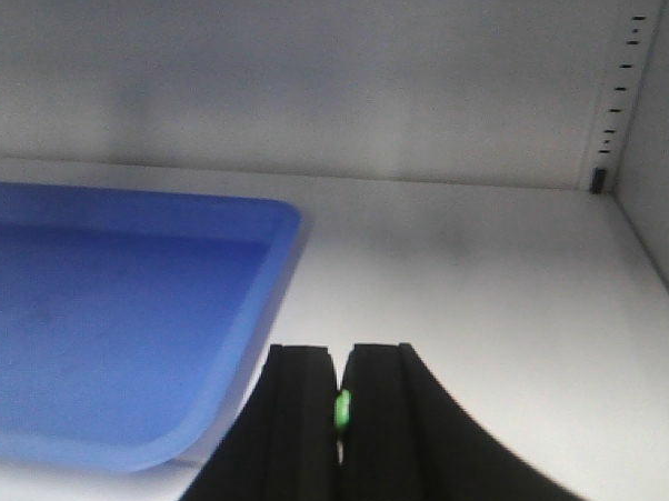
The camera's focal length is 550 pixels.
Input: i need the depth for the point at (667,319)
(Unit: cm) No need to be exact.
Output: 37 centimetres.
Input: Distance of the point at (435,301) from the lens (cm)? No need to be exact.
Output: 39 centimetres.
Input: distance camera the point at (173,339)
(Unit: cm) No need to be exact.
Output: 35 centimetres.
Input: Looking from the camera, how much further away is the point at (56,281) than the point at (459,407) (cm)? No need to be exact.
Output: 32 centimetres.
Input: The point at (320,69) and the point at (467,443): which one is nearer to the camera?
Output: The point at (467,443).
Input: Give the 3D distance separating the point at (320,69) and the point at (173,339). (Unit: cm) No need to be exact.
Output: 30 centimetres.
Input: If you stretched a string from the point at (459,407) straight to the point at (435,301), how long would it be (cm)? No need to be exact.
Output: 30 centimetres.
